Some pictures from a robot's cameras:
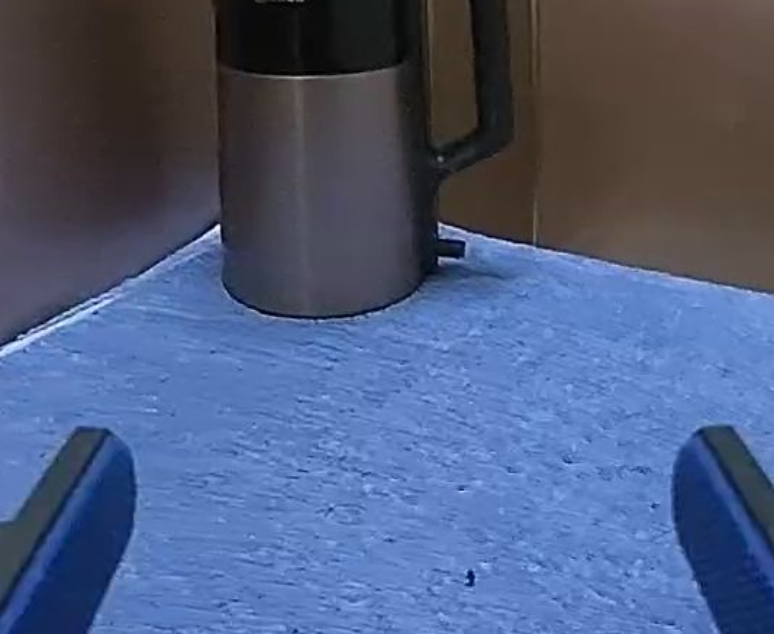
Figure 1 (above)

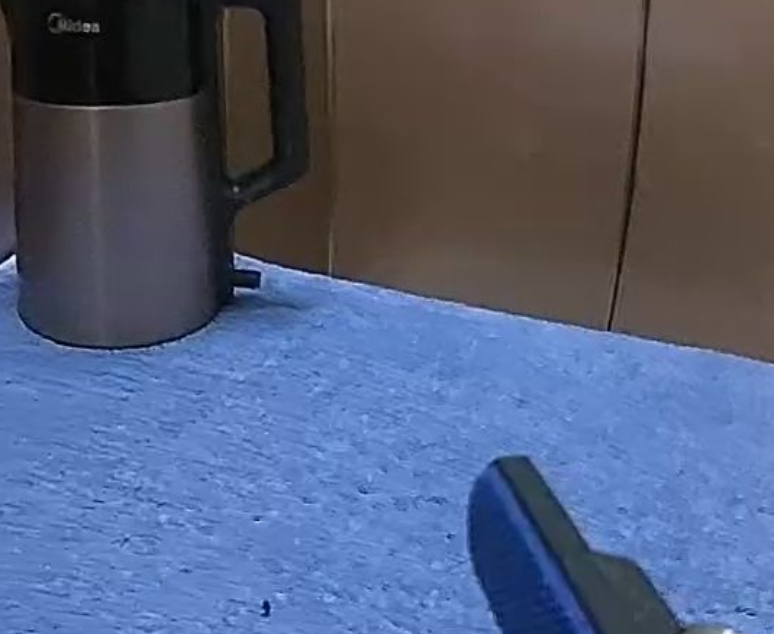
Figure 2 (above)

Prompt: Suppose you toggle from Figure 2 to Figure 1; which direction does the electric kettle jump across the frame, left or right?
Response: right

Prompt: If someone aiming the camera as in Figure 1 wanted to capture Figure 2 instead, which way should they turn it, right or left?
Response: right

